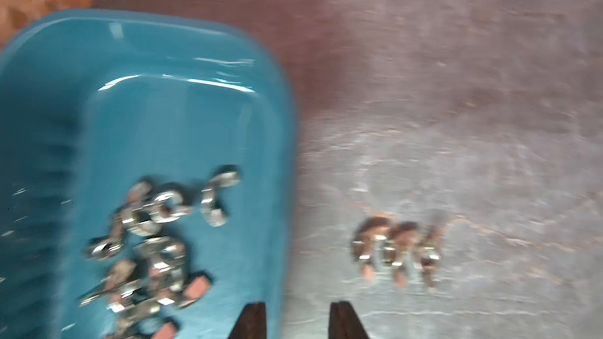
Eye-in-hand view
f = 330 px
Vertical direction in the photo, the wing nuts at (164, 249) to the storage box at (133, 40): up.
As seen in the photo, from the storage box at (133, 40) the gripper is off to the right.
To bring the wing nuts at (164, 249) to the horizontal middle of the image, push it to the right.
